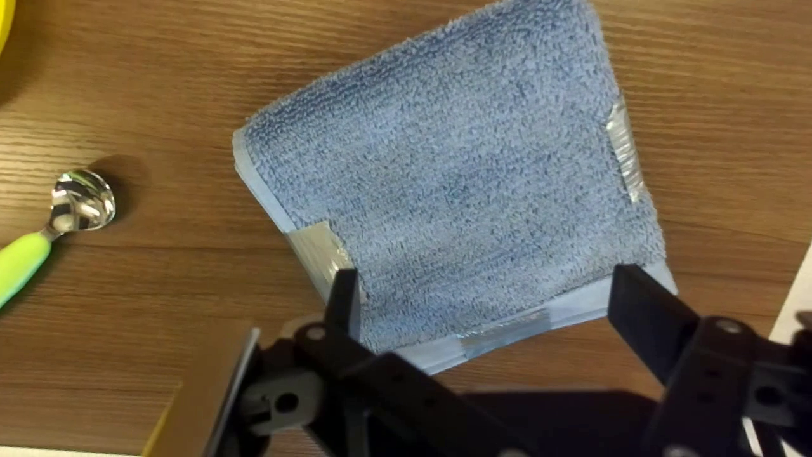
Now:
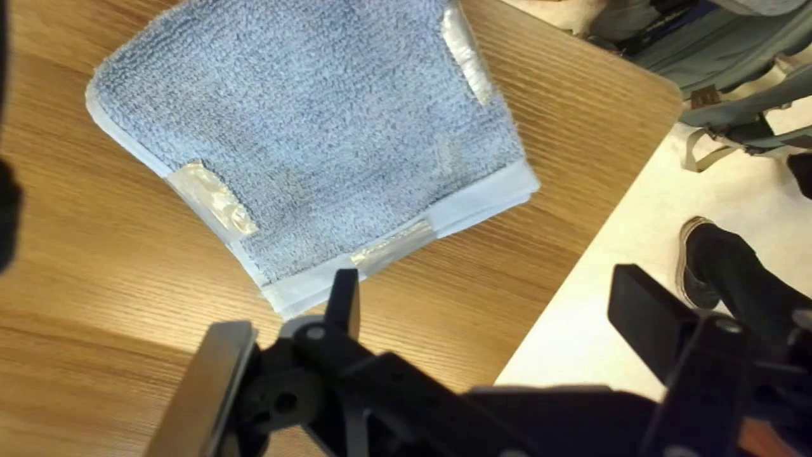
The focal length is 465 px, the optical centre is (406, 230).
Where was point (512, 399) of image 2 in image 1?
on the gripper
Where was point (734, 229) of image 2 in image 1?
out of view
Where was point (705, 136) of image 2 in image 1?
out of view
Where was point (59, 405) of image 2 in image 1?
hidden
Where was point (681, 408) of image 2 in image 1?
on the gripper
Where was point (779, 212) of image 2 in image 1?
out of view
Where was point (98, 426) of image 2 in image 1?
hidden
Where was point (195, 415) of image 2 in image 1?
on the gripper
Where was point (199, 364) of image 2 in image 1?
on the gripper
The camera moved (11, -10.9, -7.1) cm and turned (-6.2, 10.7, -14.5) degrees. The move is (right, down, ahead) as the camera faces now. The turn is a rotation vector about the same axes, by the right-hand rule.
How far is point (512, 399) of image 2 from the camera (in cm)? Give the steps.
In image 1: it moves with the camera, so can't triangulate
Depth ≈ 9.4 cm
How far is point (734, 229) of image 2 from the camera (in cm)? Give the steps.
In image 1: out of view, so can't triangulate
Depth ≈ 113.3 cm
